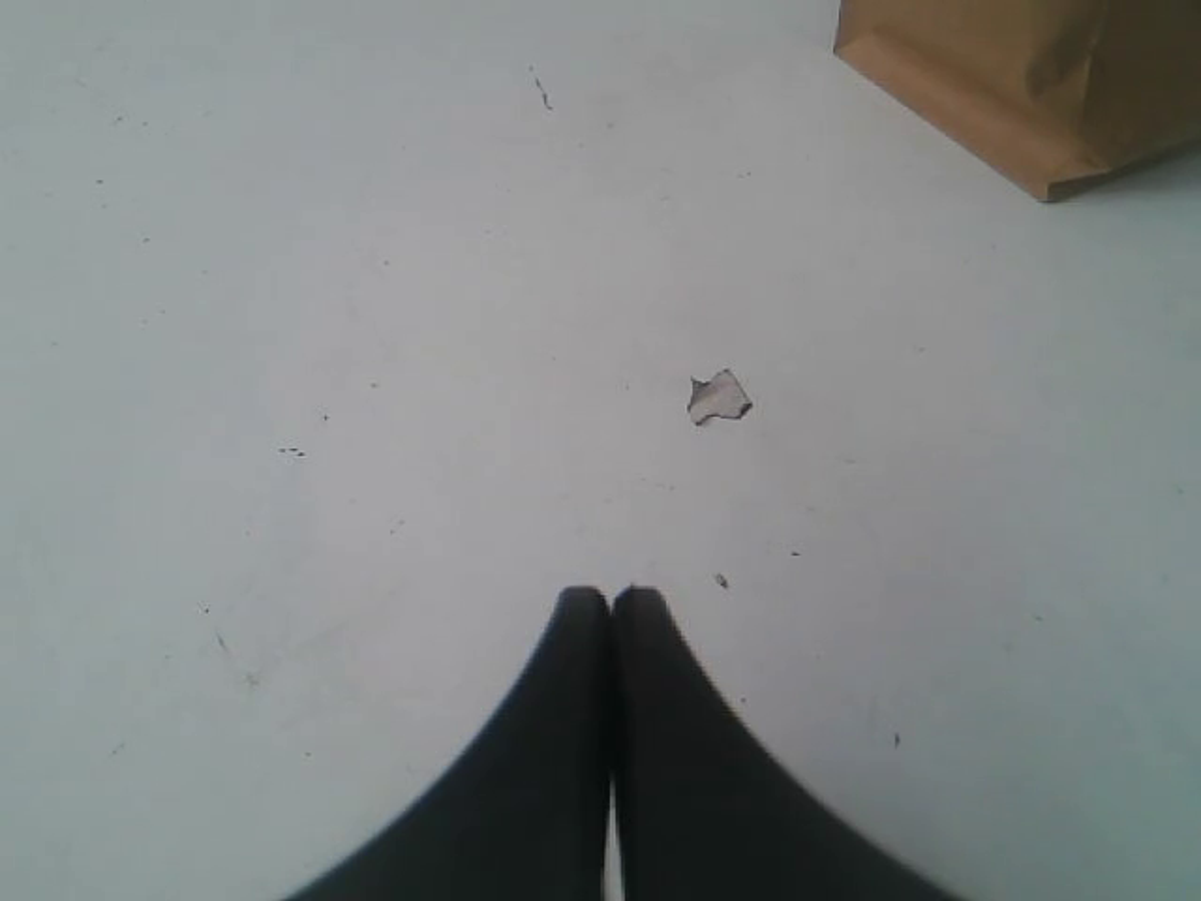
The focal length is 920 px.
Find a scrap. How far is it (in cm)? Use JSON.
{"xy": [717, 395], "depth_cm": 30.6}
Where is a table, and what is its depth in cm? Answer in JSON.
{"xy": [378, 282], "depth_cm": 35.9}
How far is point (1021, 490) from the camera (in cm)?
27.0
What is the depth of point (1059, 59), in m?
0.317
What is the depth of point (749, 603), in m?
0.253
